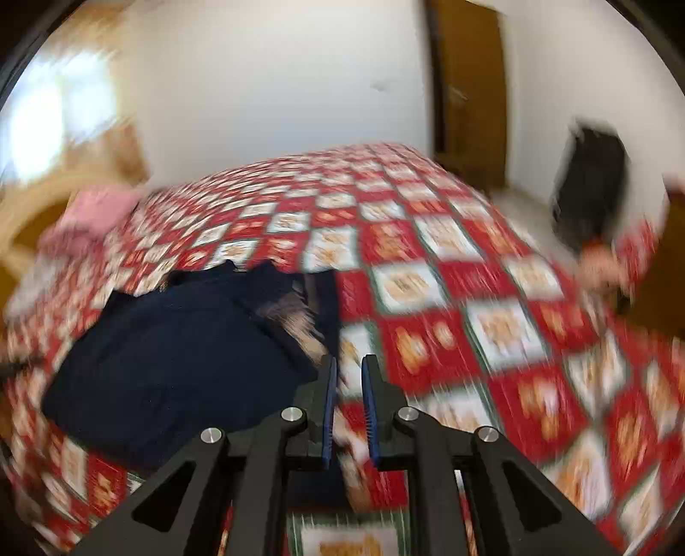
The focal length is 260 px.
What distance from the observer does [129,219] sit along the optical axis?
93.8 centimetres

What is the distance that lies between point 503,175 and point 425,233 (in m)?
2.372

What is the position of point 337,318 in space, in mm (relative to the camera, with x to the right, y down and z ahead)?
(-9, 26, 282)

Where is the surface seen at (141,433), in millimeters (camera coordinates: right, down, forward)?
(-204, 139, 176)

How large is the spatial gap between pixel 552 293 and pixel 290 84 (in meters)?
2.198

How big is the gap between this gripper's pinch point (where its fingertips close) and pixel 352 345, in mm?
130

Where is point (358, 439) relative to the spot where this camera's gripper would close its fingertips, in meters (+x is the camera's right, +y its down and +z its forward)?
(0.009, 0.078, 0.056)

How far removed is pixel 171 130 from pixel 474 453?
8.230 feet

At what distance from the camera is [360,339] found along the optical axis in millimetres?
263

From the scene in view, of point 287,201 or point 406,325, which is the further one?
point 287,201

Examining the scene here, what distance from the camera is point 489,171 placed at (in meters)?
1.891

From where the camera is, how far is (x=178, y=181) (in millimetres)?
1806

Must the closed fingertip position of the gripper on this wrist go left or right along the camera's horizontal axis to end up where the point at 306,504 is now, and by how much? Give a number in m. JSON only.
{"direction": "left", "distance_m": 0.029}

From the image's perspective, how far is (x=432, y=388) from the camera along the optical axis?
20.8cm

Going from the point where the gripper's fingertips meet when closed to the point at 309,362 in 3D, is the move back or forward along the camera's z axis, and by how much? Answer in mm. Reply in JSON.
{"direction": "forward", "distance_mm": 99}

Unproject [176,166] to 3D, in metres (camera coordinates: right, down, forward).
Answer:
(-1.447, -1.097, 1.720)

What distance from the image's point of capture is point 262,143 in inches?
70.94

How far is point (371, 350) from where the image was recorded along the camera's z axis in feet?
0.821

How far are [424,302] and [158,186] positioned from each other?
71.61 inches

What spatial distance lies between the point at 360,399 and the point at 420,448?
6.24 inches

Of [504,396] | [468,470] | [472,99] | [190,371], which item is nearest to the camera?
[468,470]

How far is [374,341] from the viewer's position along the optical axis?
0.842 ft

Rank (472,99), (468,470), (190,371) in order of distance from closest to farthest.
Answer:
(468,470), (190,371), (472,99)

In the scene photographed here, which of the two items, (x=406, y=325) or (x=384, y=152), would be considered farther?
(x=384, y=152)

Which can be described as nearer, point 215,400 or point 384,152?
point 215,400

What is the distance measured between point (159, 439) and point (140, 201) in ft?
5.202

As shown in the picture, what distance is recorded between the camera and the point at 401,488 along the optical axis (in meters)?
0.150
